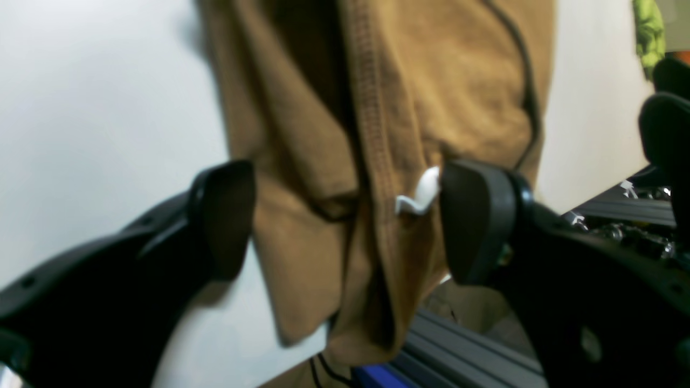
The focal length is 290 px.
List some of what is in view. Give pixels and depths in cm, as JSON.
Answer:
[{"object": "metal rail", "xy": [457, 345], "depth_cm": 31.7}]

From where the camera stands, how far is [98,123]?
9.9 centimetres

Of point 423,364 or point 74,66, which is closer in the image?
point 74,66

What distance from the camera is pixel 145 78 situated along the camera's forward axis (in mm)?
105

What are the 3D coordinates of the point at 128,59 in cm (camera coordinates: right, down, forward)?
(-7.8, -4.9, 10.2)

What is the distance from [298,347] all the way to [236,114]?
0.381 feet

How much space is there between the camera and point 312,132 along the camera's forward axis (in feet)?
0.388

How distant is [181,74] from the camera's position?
0.111m

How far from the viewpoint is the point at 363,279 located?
140mm

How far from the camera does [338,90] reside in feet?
0.396

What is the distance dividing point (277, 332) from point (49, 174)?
0.107 m

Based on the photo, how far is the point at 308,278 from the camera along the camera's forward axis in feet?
0.445

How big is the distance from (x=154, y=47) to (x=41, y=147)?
0.049m

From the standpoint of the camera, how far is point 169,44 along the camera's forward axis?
10.9 centimetres

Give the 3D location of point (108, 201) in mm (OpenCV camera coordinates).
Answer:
(-85, 2, 102)

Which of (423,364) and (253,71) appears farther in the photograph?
(423,364)

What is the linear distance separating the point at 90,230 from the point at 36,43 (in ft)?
0.199
